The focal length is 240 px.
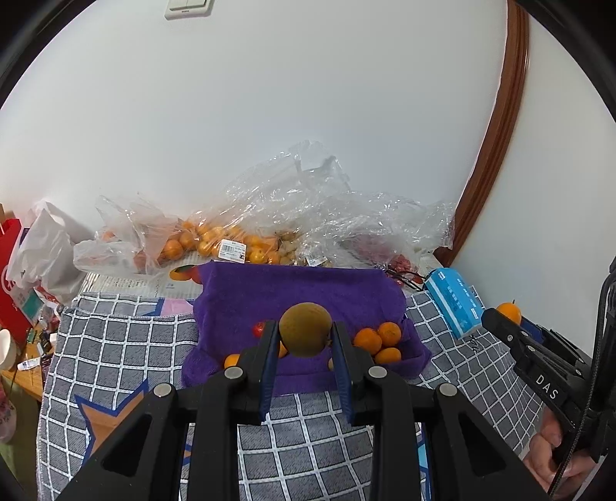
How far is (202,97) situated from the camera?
12.58 inches

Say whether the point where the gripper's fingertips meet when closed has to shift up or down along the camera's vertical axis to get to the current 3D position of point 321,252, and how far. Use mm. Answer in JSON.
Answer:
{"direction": "up", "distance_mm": 64}

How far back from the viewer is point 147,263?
302mm

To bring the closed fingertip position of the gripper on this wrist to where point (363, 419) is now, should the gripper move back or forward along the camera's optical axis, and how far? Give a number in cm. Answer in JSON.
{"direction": "back", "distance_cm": 6.7}

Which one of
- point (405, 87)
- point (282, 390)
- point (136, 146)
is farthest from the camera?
point (405, 87)

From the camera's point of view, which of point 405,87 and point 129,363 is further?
point 405,87

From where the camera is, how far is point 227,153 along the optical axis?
407 mm

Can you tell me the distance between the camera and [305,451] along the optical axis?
224mm

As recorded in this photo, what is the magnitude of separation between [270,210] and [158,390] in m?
0.411

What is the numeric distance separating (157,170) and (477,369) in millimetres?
762

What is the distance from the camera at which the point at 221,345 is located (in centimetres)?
29.6

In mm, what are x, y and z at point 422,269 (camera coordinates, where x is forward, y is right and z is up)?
(577, 316, -6)

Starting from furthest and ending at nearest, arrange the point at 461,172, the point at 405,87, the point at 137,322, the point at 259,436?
the point at 461,172 > the point at 405,87 > the point at 137,322 > the point at 259,436

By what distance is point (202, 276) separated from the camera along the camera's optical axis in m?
0.376

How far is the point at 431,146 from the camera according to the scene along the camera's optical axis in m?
0.472

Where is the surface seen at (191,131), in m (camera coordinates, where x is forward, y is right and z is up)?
(0.358, -0.215, 0.259)

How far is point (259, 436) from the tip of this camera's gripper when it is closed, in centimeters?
20.1

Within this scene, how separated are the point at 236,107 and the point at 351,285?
0.408 meters

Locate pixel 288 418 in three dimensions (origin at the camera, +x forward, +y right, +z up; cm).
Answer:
(25.7, -1.9, -19.1)

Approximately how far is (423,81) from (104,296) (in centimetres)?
77.4

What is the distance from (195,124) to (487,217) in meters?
0.785

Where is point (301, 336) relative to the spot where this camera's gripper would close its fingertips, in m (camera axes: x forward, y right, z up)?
(-0.022, -0.001, 0.002)

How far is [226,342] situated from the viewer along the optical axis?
307mm

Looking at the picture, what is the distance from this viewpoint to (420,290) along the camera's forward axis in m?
0.490

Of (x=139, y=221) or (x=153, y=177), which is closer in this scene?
(x=139, y=221)

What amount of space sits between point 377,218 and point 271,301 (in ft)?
0.752

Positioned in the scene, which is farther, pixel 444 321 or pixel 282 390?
pixel 444 321
